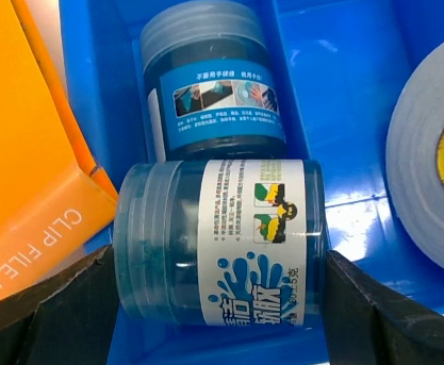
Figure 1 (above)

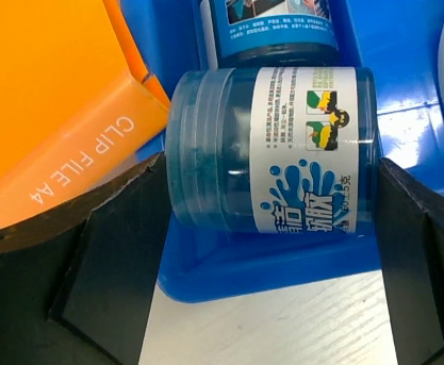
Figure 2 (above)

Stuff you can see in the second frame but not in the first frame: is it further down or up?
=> down
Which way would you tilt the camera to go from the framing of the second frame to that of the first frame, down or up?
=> up
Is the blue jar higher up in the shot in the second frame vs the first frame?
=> yes
